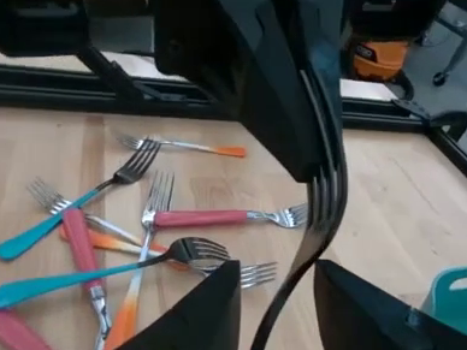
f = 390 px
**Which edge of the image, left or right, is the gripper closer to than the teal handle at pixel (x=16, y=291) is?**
right

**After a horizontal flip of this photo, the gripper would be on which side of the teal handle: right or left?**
left

